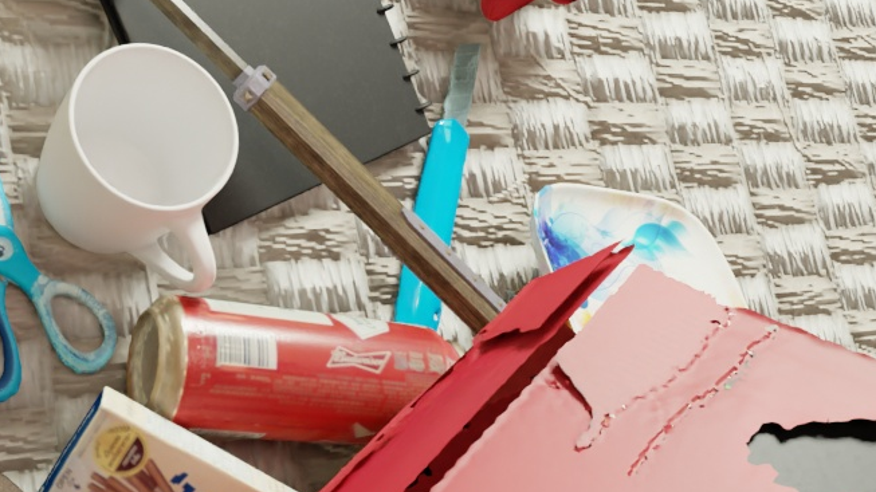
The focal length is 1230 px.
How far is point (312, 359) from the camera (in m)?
0.590
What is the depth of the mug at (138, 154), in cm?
59.4
